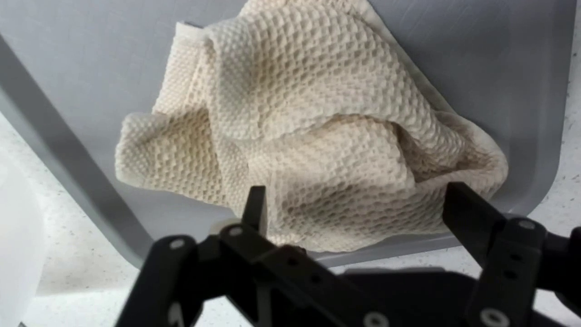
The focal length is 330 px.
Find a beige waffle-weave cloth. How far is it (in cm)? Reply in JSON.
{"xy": [327, 90], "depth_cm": 15.9}
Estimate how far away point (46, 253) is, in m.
0.29
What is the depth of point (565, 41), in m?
0.16
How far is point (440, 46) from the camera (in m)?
0.17
